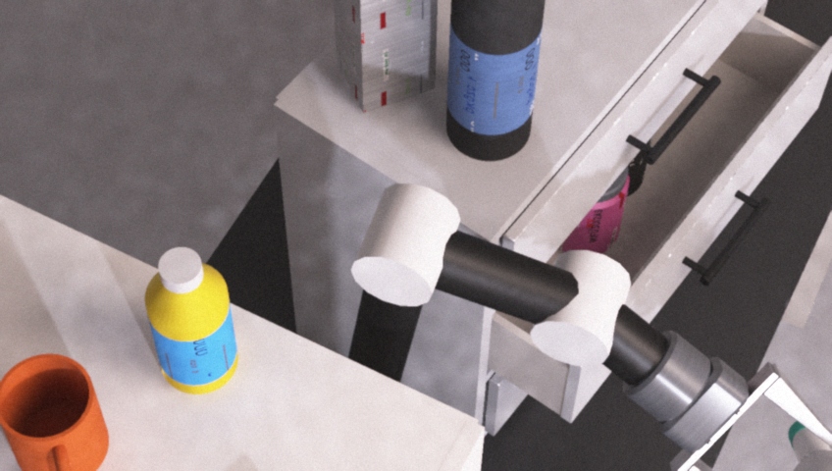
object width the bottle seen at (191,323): 0.06 m
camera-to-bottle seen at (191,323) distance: 1.21 m
